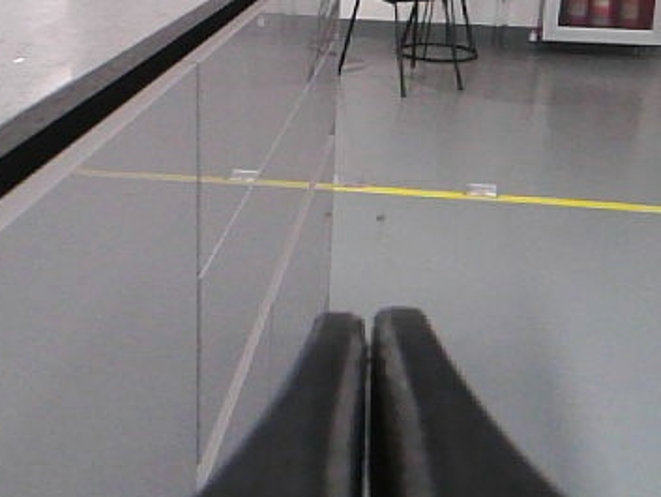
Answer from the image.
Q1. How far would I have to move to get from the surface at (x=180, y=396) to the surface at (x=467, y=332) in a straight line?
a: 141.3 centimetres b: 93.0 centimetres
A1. a

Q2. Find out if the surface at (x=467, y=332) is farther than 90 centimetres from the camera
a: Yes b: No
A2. a

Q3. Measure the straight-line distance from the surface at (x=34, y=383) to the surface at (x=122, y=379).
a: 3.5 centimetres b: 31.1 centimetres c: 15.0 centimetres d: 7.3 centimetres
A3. c

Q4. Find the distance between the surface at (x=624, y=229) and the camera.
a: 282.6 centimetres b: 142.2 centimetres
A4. a

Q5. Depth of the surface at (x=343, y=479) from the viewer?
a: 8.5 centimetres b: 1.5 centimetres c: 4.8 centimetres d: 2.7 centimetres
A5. a

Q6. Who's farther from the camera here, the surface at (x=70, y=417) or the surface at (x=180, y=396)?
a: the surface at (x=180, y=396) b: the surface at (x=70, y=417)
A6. a

